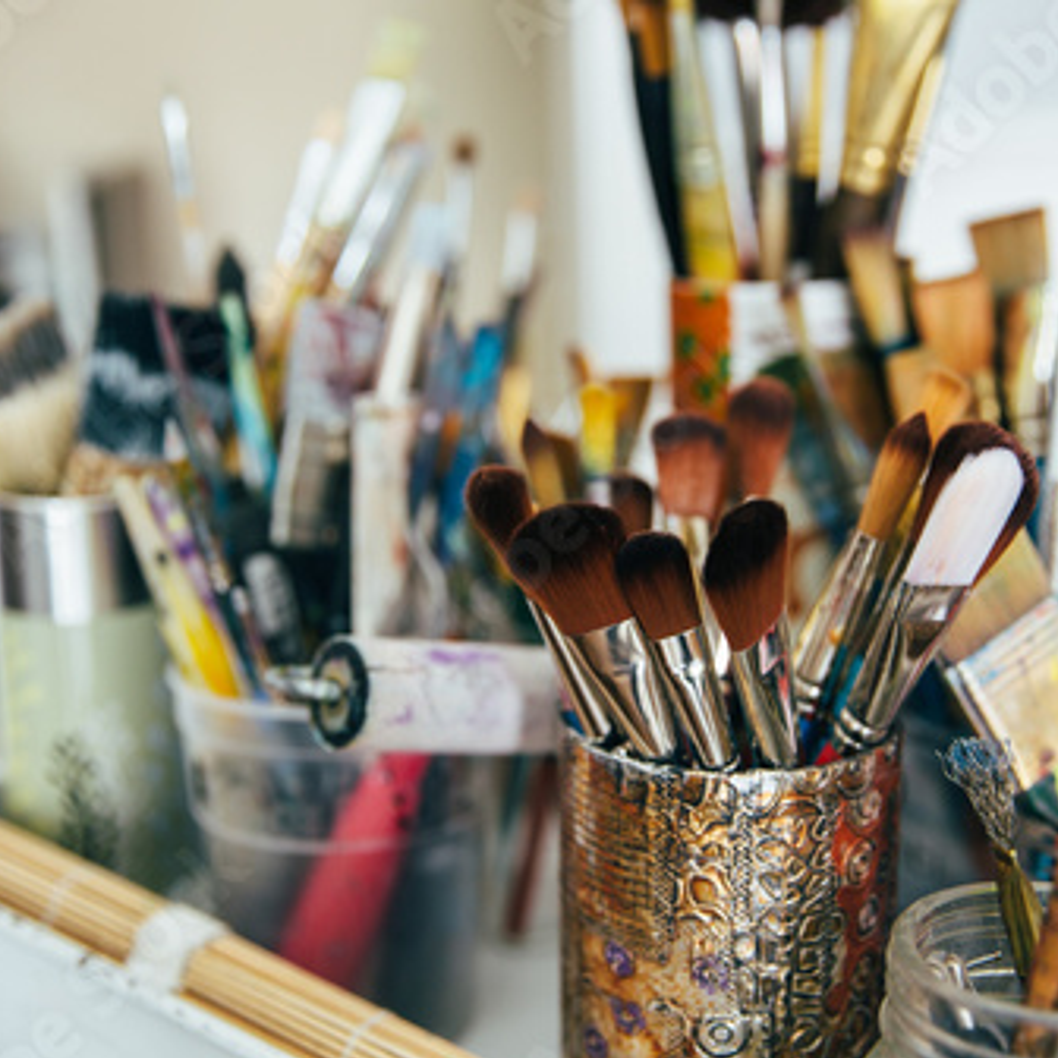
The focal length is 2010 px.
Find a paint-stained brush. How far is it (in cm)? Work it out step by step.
Position in the image: (757, 621)
Opposite edges: (744, 505), (776, 766)
Size in pixels = sqrt((776 - 744)^2 + (766 - 505)^2) = 263 px
Actual size: about 7.2 cm
Distance = focal length * actual size / size in pixels = 2010 * 7.2 / 263 = 55.0 cm
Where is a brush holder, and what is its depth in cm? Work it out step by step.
Position in the image: (80, 684)
Opposite edges: (33, 499), (133, 880)
Size in pixels = sqrt((133 - 33)^2 + (880 - 499)^2) = 394 px
Actual size: about 16.0 cm
Distance = focal length * actual size / size in pixels = 2010 * 16.0 / 394 = 81.6 cm
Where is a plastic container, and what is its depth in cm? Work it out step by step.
Position in the image: (338, 854)
Opposite edges: (168, 678), (473, 980)
Size in pixels = sqrt((473 - 168)^2 + (980 - 678)^2) = 429 px
Actual size: about 15.9 cm
Distance = focal length * actual size / size in pixels = 2010 * 15.9 / 429 = 74.5 cm
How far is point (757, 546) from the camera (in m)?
0.54
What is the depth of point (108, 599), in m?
0.81
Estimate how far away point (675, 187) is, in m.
0.77
